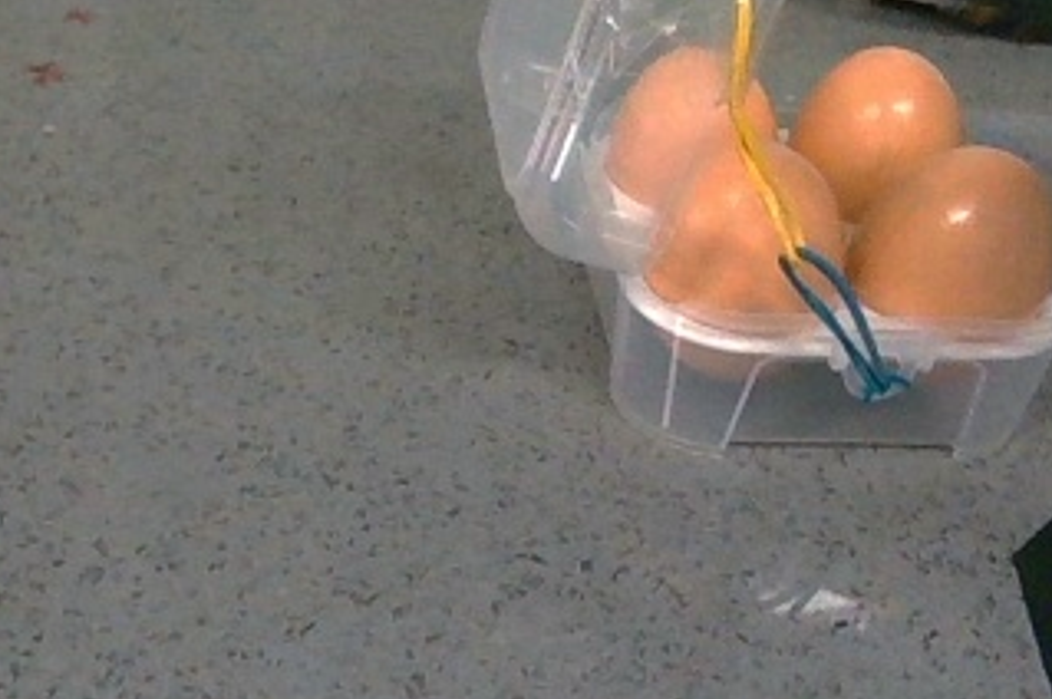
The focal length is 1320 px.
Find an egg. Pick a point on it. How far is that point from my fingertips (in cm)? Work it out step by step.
Where the fingertips would meet: pixel (493, 531), depth ≈ 10.2 cm
Egg: pixel (961, 242), depth ≈ 25.9 cm
Forward = object depth - fingertip depth = 25.9 - 10.2 = 15.7 cm
Right of the fingertips ≈ 10.6 cm
Down from the fingertips ≈ -2.4 cm
Straight-line distance = sqrt(forward^2 + right^2 + down^2) = sqrt(15.7^2 + 10.6^2 + (-2.4)^2) = 19.1 cm
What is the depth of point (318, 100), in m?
0.422
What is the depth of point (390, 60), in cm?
45.0
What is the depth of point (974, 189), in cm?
26.3
